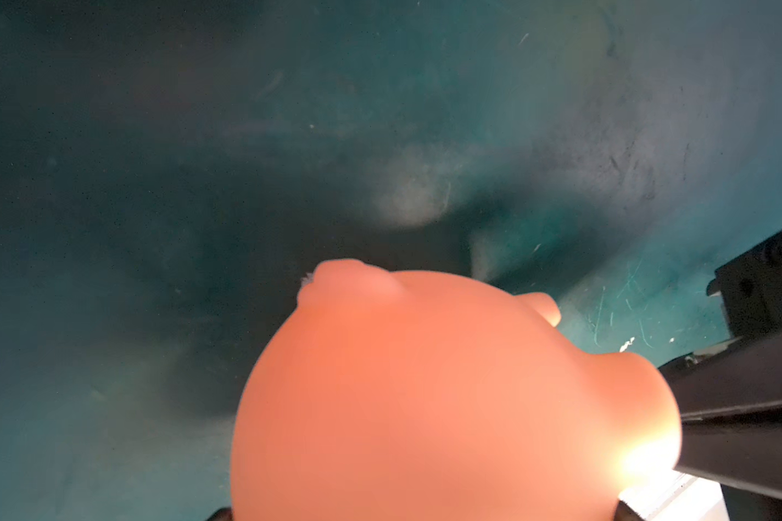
Question: where's the paler pink piggy bank from the tool tip, lateral vertical and depth
Answer: For the tool tip to get to the paler pink piggy bank, move it 0.4 centimeters to the right, 2.7 centimeters up and 0.9 centimeters back.

